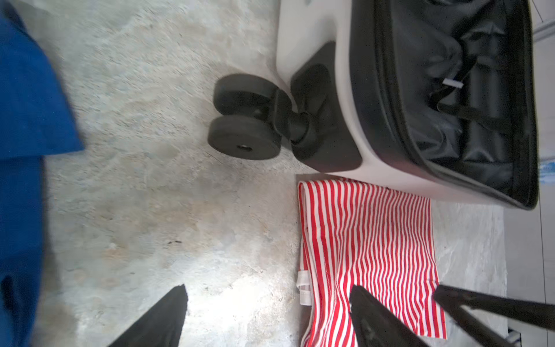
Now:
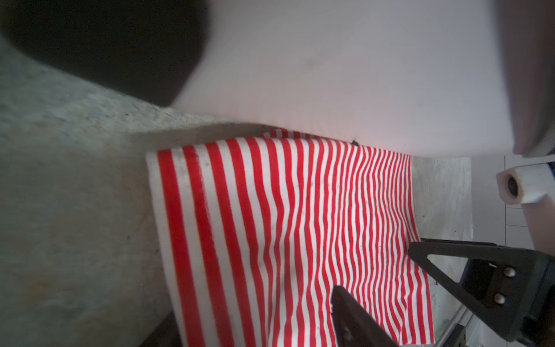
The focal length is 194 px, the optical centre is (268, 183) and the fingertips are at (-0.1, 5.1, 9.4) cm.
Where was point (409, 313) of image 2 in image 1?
[425, 312]
